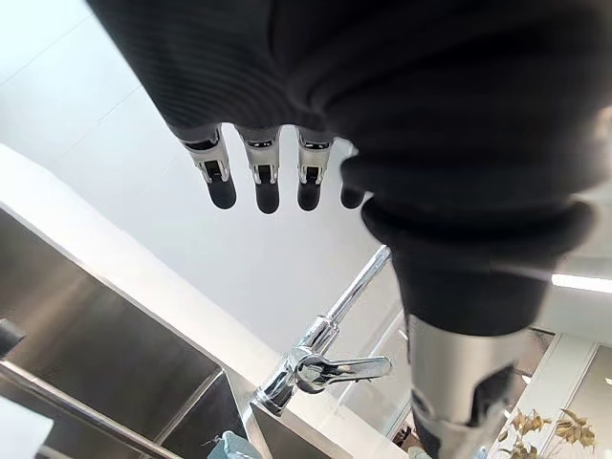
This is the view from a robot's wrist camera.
### What's the range from the camera to the spot at [488, 433] (cm)?
Close to 11.4 cm.

### For this image, determine the depth of the spot at [262, 49]. Give it in cm.
6.3 cm, roughly.

### Out of the spot at [167, 141] and the spot at [180, 68], which one is the farther away?
That would be the spot at [167, 141].

### Please verify whether the lens is less than 6 cm from the spot at [144, 67]. Write 1 for yes and 0 for no.
0

